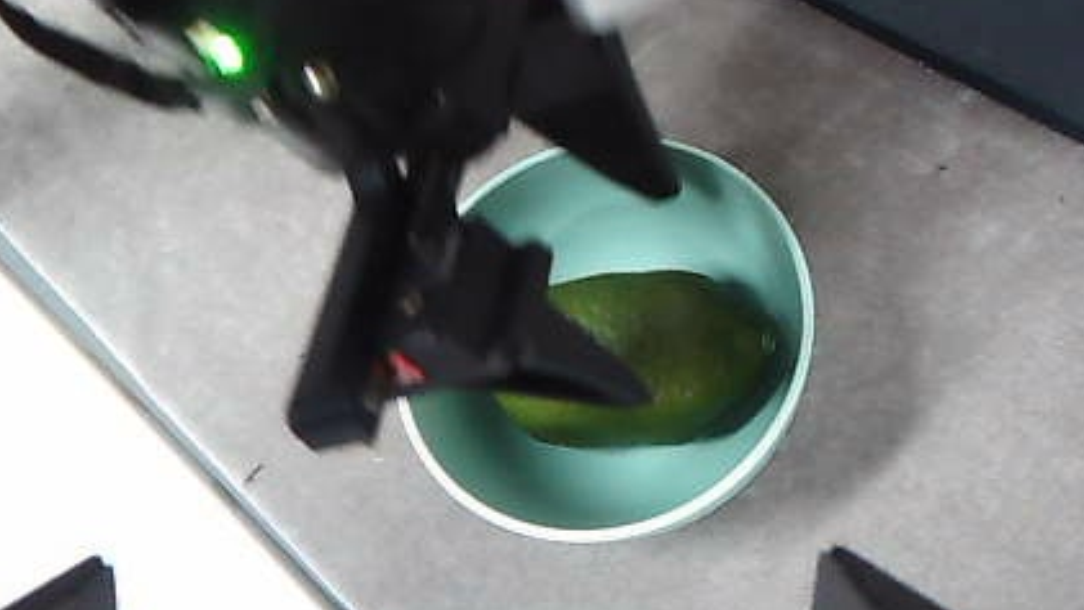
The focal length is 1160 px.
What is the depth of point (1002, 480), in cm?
32.0
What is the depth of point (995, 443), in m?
0.324
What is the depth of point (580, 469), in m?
0.353
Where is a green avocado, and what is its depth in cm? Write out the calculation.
Position in the image: (688, 333)
Edge pixels: (638, 274), (638, 443)
Apparent span = 443 - 274 = 169 px
Physical span ~ 4.9 cm
Distance = focal length * physical span / apparent span = 1160 * 4.9 / 169 = 33.6 cm
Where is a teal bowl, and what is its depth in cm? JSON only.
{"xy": [722, 230], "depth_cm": 34.3}
